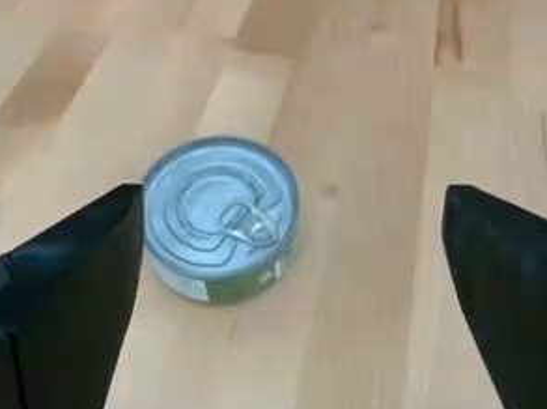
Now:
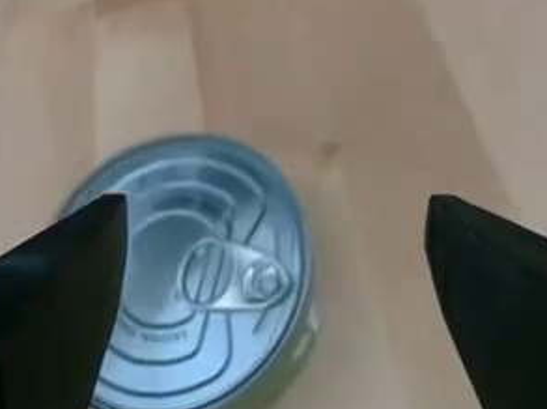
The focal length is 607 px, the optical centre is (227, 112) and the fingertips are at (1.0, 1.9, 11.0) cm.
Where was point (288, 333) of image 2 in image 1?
[262, 262]
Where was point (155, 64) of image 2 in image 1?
[255, 95]
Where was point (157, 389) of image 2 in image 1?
[185, 257]
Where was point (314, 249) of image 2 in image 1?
[297, 233]
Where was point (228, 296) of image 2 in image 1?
[241, 231]
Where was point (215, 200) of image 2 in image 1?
[257, 184]
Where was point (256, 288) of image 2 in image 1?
[257, 234]
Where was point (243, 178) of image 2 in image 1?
[278, 179]
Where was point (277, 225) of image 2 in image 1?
[283, 210]
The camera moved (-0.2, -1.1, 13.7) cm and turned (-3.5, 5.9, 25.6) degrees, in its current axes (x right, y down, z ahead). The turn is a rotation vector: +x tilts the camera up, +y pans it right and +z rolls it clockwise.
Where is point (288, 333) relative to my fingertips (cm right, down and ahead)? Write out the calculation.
In image 1: (262, 262)
Lens distortion: small
With the camera's turn undone = (262, 262) rotated by (3.5, -5.9, -25.6) degrees = (254, 208)
Disparity in y = 208 - 333 = -125 px
Pixels from centre = 208 - 112 = 96 px
Depth = (focal length × move down - pixels from centre × move ahead) / disparity = (607 × (-1.1) - 96 × 13.7) / (-125) = (-667.7 - 1315.2) / (-125) = -1982.9 / (-125) = 15.9 cm
Right of the camera = (x - centre x) × depth / focal length = (288 - 227) × 15.9 / 607 = 1.6 cm
Down from the camera = (y - centre y) × depth / focal length = (333 - 112) × 15.9 / 607 = 5.8 cm
Offset = (right, down, depth) - fingertips = (1.6, 5.8, 15.9) - (1.0, 1.9, 11.0) = (0.6, 3.9, 4.9) cm
Between the fingers? no
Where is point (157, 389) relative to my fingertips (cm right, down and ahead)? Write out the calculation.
In image 1: (185, 257)
Lens distortion: small
With the camera's turn undone = (185, 257) rotated by (3.5, -5.9, -25.6) degrees = (183, 238)
Disparity in y = 238 - 389 = -151 px
Pixels from centre = 238 - 112 = 126 px
Depth = (focal length × move down - pixels from centre × move ahead) / disparity = (607 × (-1.1) - 126 × 13.7) / (-151) = (-667.7 - 1726.2) / (-151) = -2393.9 / (-151) = 15.9 cm
Right of the camera = (x - centre x) × depth / focal length = (157 - 227) × 15.9 / 607 = -1.8 cm
Down from the camera = (y - centre y) × depth / focal length = (389 - 112) × 15.9 / 607 = 7.3 cm
Offset = (right, down, depth) - fingertips = (-1.8, 7.3, 15.9) - (1.0, 1.9, 11.0) = (-2.8, 5.4, 4.9) cm
Between the fingers? no
